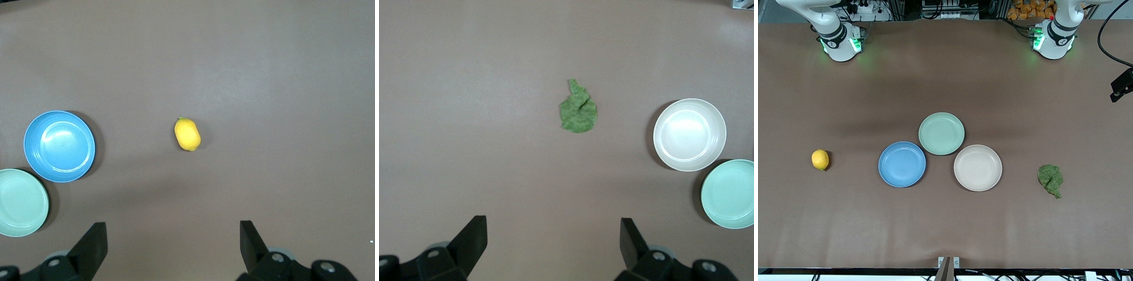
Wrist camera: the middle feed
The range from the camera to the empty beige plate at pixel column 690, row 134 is 25 inches.
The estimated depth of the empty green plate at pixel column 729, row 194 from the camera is 25 inches.
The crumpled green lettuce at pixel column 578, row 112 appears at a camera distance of 24 inches.
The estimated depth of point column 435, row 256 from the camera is 4 inches.
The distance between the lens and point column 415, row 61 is 24 inches.
